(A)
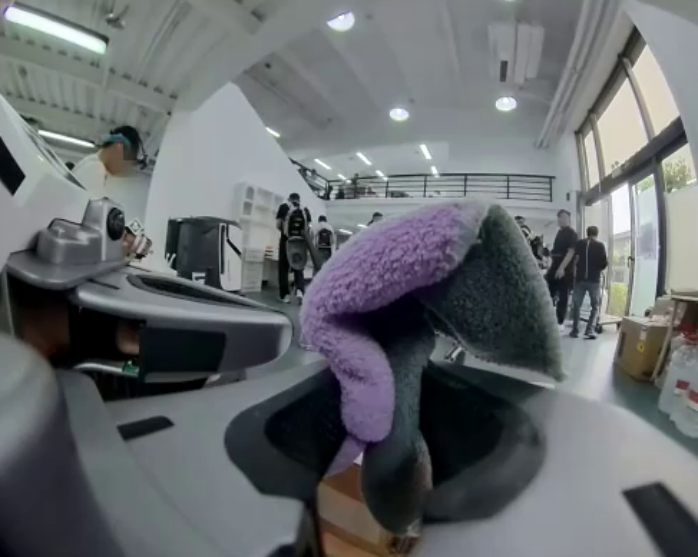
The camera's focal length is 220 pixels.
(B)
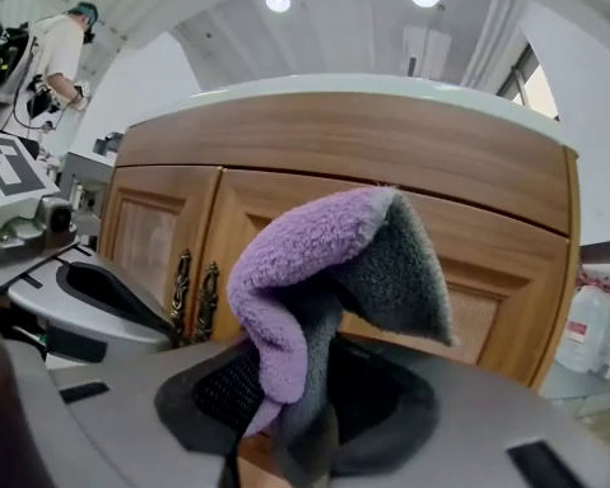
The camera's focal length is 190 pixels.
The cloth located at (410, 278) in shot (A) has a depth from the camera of 0.06 m.
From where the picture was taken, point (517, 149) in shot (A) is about 4.02 m away.
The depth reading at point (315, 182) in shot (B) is 0.12 m.
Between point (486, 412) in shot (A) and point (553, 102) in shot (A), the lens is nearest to point (486, 412) in shot (A).
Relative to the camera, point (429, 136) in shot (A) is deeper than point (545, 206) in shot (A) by 1.30 m.
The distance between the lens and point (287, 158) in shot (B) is 0.13 m.
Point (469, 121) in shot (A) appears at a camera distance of 4.11 m.
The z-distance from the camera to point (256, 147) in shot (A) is 3.58 m.
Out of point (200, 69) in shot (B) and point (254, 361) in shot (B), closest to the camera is point (254, 361) in shot (B).
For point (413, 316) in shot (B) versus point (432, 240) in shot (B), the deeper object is point (432, 240) in shot (B).
